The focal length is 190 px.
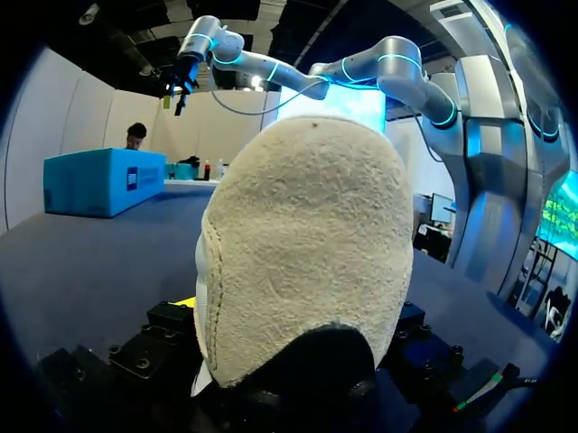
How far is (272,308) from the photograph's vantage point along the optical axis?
0.045 meters

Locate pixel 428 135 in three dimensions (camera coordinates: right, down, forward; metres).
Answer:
(0.488, -0.295, 0.478)

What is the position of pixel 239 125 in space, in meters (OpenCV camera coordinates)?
(-0.568, -1.130, 2.025)

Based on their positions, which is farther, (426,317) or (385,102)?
(385,102)

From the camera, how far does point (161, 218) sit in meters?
0.315

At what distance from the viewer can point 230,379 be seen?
4.3 centimetres

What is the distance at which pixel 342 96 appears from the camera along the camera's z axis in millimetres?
1443

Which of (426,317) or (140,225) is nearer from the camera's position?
(426,317)

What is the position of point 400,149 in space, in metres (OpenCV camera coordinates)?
(1.867, -1.183, 2.600)

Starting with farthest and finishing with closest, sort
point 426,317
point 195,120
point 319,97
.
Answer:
point 195,120 > point 319,97 > point 426,317

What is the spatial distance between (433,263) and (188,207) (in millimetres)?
556

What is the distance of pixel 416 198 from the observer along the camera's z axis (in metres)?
2.410

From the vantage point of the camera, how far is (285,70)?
0.554 m

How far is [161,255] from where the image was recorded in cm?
19.2

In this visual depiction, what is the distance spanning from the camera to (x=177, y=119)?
1991 mm

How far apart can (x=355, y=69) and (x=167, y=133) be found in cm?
252.8

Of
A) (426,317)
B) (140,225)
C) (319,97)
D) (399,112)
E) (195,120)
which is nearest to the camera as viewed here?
(426,317)

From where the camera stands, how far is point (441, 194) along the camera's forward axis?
207.9cm

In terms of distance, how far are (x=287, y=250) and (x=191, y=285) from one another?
5.88 inches

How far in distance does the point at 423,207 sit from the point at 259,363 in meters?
3.010

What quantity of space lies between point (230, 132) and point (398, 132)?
260.8 centimetres

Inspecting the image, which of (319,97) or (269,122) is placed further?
(269,122)

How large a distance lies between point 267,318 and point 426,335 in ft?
0.221
